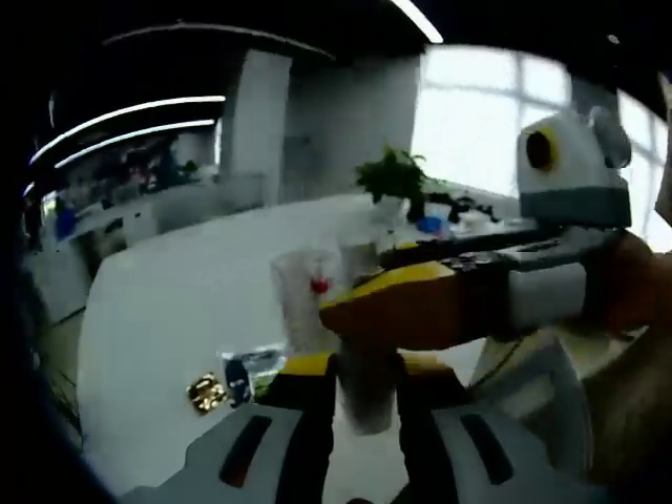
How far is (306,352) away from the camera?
1.030ft

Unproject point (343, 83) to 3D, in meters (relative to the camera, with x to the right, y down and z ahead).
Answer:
(-0.184, -2.305, 2.269)

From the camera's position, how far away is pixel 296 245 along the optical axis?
73.3cm

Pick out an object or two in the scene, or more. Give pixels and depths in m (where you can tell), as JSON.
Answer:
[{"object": "pale translucent bottle", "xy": [364, 394], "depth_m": 0.104}, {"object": "gold-lidded jar", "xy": [207, 393], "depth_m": 0.232}, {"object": "clear tube", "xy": [299, 299]}, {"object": "green plant", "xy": [394, 179], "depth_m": 0.962}]

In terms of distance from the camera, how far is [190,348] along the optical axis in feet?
0.98

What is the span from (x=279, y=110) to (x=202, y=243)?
242.3cm

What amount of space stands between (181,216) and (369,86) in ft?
8.08

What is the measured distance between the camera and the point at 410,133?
82.86 inches

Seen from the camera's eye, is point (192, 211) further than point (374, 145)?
No

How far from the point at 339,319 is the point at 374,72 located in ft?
9.87

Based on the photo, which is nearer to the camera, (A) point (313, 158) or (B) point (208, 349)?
(B) point (208, 349)

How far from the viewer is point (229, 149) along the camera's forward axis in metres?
2.12

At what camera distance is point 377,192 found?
976 millimetres

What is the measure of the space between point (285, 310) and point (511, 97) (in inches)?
100.21

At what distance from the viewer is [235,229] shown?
0.84m

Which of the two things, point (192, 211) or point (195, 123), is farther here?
point (195, 123)

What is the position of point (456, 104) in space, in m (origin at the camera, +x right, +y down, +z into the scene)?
(1.007, -1.577, 1.718)

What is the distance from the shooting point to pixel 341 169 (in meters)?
2.71
